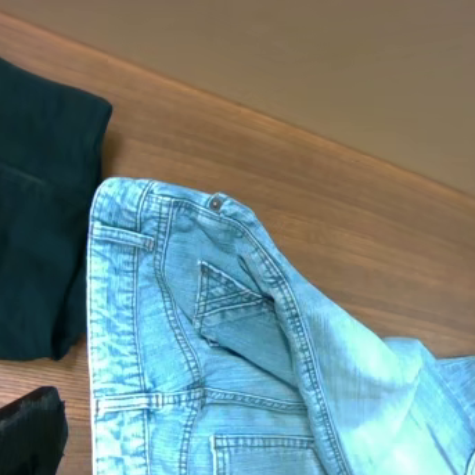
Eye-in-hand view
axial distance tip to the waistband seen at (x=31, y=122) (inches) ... 13
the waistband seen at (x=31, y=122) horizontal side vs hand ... left
